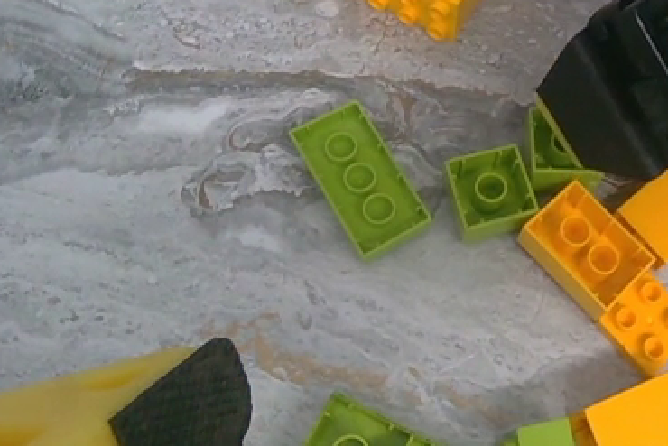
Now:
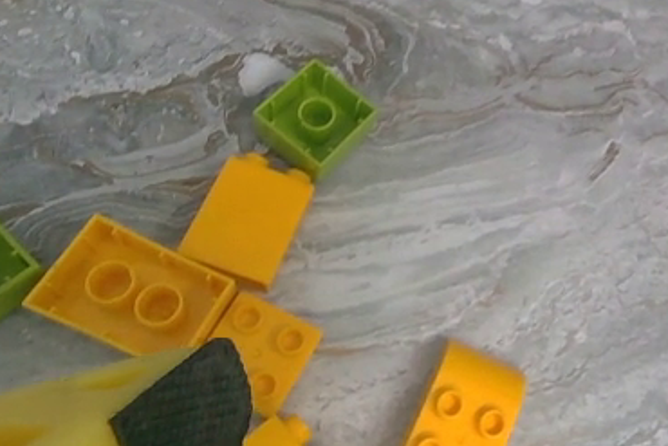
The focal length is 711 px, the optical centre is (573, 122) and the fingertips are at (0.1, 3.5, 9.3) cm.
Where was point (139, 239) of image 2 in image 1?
[599, 206]
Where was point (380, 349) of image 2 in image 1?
out of view
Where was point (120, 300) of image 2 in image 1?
[580, 246]
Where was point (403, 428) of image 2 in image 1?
out of view
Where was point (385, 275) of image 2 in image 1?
out of view
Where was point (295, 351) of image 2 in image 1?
out of view
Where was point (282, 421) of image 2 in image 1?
out of view
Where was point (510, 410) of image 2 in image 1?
out of view
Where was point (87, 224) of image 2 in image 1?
[569, 185]
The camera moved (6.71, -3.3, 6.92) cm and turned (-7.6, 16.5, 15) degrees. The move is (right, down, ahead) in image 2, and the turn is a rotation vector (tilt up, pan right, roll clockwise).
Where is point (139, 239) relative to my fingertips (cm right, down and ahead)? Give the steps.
Match in image 1: (599, 206)
Lens distortion: small
Without the rotation = (599, 206) rotated by (7.6, -16.5, -15) degrees = (402, 130)
Disparity in x = 402 - 139 = 263 px
Pixels from centre = 402 - 573 = -171 px
Depth = (focal length × move right - pixels from centre × move ahead) / disparity = (711 × 6.71 - (-171) × 6.92) / 263 = (4770.81 - (-1183.32)) / 263 = 5954.13 / 263 = 22.6 cm
Right of the camera ≈ -14.0 cm
Down from the camera ≈ 3.8 cm
From the fingertips = (right, down, depth) - fingertips = (-14.0, 3.8, 22.6) - (0.1, 3.5, 9.3) = (-14.1, 0.3, 13.3) cm
Would closing now pinch that exact spot? no
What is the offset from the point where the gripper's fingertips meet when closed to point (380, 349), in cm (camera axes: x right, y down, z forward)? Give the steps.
Match in image 1: out of view, so can't triangulate
Depth by eye ≈ 25.7 cm
Right of the camera ≈ -7.1 cm
Down from the camera ≈ 8.3 cm
From the fingertips = (right, down, depth) - fingertips = (-7.1, 8.3, 25.7) - (0.1, 3.5, 9.3) = (-7.2, 4.8, 16.4) cm
Would closing now pinch that exact spot? no
